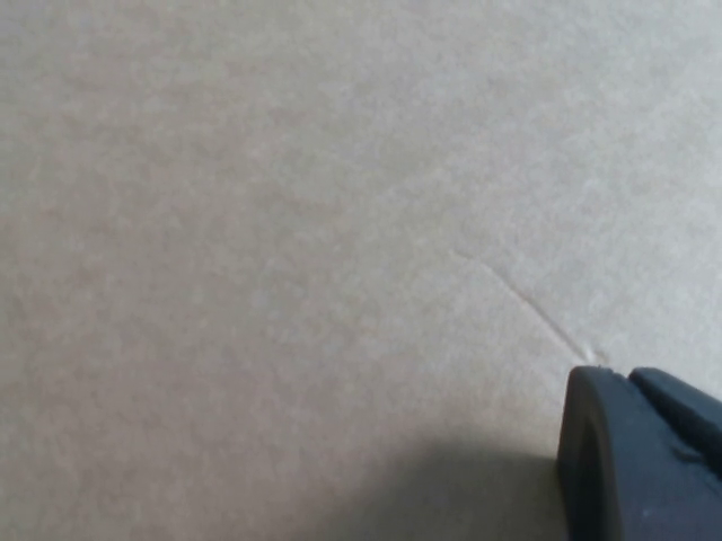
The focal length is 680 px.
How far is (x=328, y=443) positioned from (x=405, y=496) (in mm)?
15

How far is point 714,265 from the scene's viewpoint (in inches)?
5.87

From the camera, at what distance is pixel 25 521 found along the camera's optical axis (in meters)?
0.098

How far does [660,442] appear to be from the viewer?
0.091 meters

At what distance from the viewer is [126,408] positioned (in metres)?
0.109

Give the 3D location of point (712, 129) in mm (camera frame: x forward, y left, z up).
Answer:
(170, -89, 37)

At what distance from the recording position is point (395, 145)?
14.7 centimetres

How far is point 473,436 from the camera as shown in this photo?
4.65 inches

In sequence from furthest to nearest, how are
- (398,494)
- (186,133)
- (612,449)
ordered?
(186,133), (398,494), (612,449)

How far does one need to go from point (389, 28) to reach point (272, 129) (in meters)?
0.044

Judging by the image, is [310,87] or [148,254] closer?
[148,254]

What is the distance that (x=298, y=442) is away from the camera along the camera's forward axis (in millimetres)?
112

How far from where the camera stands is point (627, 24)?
0.606ft

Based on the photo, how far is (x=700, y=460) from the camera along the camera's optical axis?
0.087 m

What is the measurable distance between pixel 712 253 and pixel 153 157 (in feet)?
0.393

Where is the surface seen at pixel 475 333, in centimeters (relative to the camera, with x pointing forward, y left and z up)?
(12.8, -2.3, -1.0)

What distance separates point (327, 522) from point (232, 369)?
0.029m

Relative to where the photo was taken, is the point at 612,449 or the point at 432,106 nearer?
the point at 612,449

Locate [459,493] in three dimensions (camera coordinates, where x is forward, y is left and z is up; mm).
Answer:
(113, -17, -35)

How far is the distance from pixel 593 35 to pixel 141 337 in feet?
0.453

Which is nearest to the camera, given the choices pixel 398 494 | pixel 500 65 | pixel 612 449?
pixel 612 449

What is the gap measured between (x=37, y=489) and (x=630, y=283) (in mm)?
115
